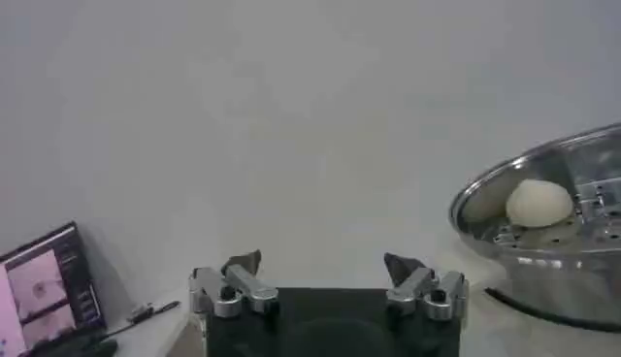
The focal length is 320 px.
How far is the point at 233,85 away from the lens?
669 millimetres

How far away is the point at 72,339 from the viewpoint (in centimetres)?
72.7

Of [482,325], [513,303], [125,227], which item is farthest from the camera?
[125,227]

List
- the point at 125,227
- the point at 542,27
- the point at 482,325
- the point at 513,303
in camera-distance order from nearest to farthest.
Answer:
the point at 513,303, the point at 482,325, the point at 542,27, the point at 125,227

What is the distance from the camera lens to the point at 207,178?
710 mm

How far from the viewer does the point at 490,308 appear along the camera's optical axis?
346 millimetres

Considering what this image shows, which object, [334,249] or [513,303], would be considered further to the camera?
[334,249]

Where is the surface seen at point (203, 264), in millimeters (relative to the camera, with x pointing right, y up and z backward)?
(-244, -199, -743)

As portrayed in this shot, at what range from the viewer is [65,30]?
689mm

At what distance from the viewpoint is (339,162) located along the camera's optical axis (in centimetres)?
67.5

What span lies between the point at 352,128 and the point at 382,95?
0.09 metres

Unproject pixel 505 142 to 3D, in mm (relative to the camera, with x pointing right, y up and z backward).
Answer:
(391, 73, -631)

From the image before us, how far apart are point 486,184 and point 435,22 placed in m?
0.33

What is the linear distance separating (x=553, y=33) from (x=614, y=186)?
1.071ft

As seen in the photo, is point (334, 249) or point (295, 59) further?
point (334, 249)

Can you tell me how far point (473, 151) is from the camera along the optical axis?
0.64 m

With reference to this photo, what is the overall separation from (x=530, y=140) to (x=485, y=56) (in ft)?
0.61

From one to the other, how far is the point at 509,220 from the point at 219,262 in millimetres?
584

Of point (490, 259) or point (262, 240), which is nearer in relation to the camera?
point (490, 259)

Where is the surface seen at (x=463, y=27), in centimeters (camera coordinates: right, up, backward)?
(29.0, 28.3, -59.5)

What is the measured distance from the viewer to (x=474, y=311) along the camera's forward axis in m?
0.36

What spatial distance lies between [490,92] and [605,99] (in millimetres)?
204

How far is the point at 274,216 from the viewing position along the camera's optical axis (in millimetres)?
709
